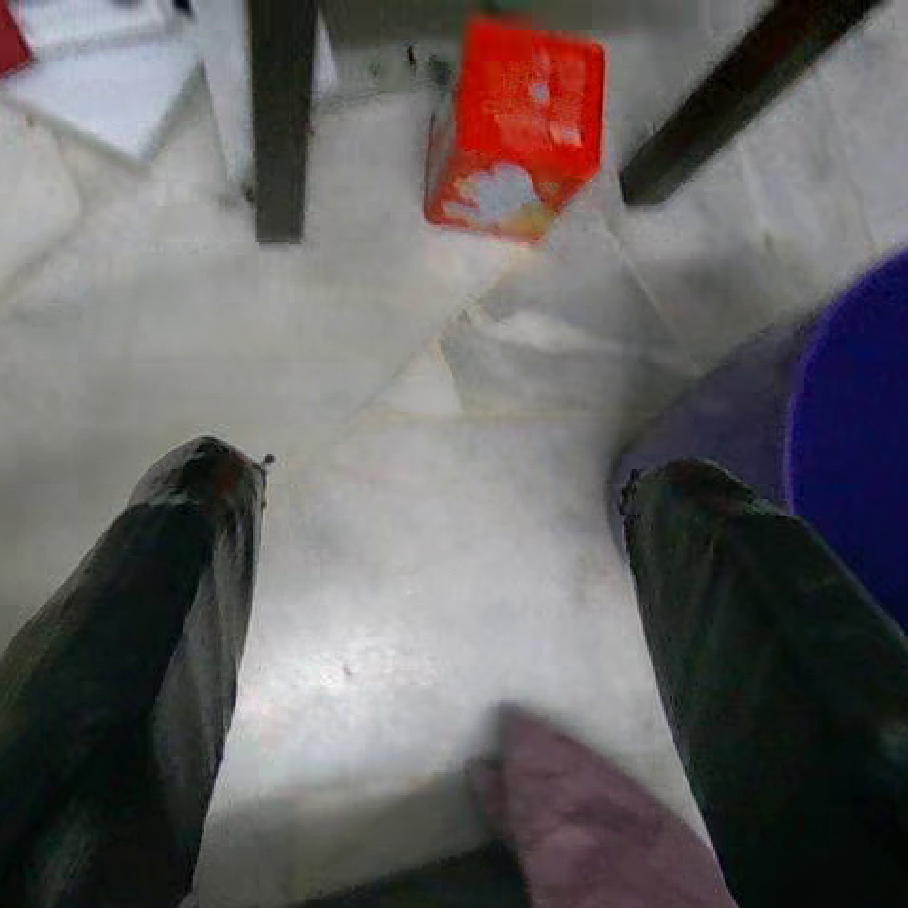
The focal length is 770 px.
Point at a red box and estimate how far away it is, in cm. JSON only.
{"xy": [515, 129], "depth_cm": 57.7}
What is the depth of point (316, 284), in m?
0.661
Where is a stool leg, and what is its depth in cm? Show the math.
Location: (282, 114)
Edges: (252, 122), (311, 122)
Apparent size = 311 - 252 = 59 px
Physical size: about 3.6 cm
Distance = focal length * physical size / apparent size = 770 * 3.6 / 59 = 47.0 cm
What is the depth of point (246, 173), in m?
0.624
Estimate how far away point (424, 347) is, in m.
0.672
